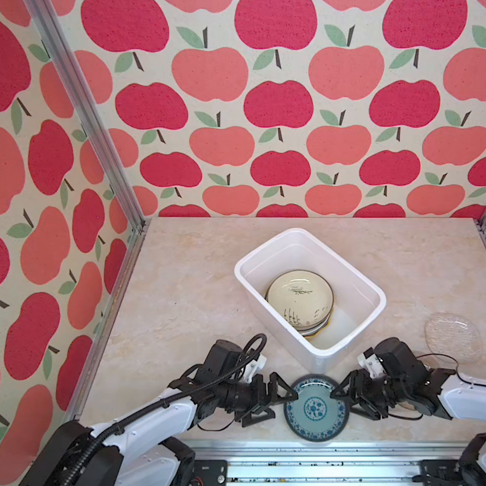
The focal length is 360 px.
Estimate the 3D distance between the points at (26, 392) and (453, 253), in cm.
117.0
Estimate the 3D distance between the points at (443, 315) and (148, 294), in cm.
83.3
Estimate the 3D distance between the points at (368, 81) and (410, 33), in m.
0.137
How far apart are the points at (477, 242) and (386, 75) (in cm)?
60.7
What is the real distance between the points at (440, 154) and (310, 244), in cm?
49.5
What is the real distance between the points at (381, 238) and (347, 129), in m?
0.371
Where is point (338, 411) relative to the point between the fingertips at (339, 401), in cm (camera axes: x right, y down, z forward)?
-0.2, 2.3, 0.3
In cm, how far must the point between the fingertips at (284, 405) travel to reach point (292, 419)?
4.3
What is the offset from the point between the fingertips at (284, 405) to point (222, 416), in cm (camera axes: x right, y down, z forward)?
-14.4, 3.5, 2.6
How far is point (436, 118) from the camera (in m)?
1.003
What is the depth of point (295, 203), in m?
1.228
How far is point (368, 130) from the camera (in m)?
1.029
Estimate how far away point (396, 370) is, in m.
0.712
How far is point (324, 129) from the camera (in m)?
1.026
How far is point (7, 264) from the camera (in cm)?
70.0
